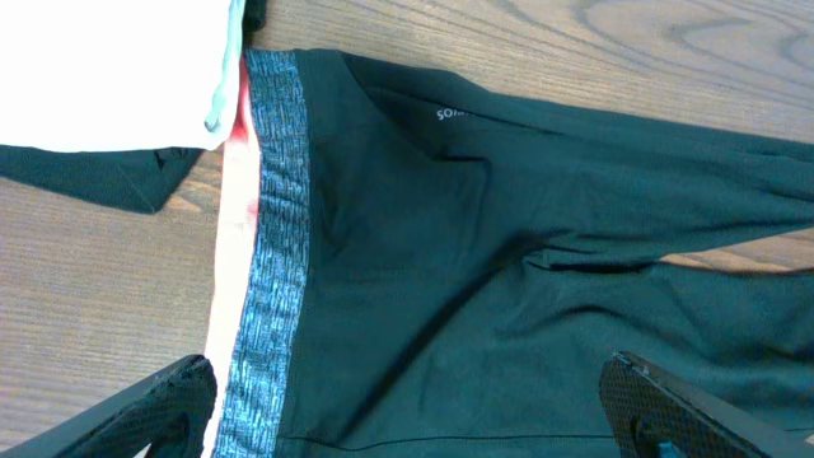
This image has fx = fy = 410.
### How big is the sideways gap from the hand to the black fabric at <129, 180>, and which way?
Left by 7.4in.

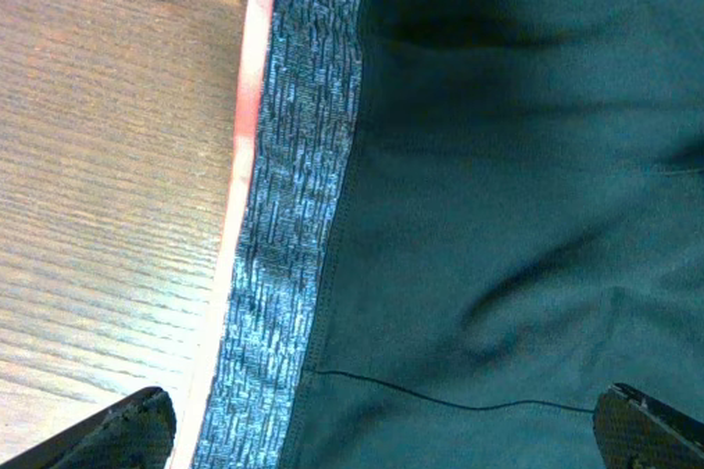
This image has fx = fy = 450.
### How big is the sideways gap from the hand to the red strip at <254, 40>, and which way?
Left by 2.1in.

